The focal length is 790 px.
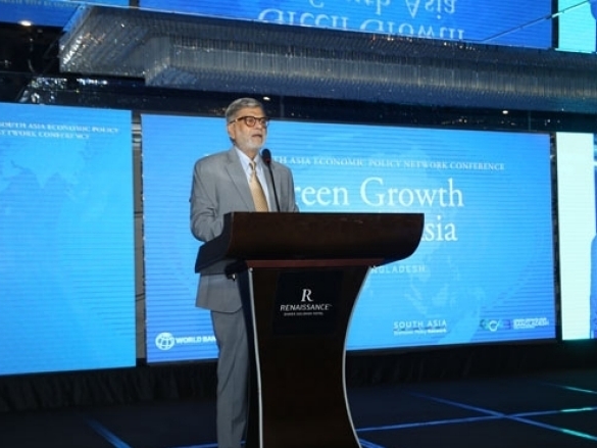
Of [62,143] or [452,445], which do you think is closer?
[452,445]

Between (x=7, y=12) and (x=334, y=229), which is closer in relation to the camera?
(x=334, y=229)

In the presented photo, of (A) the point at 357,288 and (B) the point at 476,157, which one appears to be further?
(B) the point at 476,157

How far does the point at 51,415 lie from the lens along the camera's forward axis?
447 centimetres

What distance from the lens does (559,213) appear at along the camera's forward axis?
5.93 metres

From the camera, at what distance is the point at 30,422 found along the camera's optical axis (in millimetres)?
4275

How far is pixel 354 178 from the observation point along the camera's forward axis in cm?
539

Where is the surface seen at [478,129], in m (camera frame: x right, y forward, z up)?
(1.31, 5.81, 0.69)

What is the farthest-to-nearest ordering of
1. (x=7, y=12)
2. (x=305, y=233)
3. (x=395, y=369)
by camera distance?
(x=395, y=369) > (x=7, y=12) > (x=305, y=233)

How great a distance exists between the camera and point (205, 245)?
240 centimetres

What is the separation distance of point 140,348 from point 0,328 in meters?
0.84

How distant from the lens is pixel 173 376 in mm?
4975

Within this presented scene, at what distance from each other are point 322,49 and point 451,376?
8.16 ft

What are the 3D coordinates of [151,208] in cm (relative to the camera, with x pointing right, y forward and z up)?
(-91, 492, 9)

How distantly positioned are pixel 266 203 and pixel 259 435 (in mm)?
737

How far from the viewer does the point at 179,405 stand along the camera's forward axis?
472 cm

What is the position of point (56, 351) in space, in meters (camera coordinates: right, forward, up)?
(-1.44, 4.71, -0.76)

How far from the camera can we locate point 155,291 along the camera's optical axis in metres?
4.91

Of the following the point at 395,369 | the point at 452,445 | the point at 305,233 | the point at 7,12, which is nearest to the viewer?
the point at 305,233

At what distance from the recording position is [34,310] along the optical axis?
4.67 meters

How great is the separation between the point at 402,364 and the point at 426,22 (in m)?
2.36

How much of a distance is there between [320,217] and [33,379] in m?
3.10

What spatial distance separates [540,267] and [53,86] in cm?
364
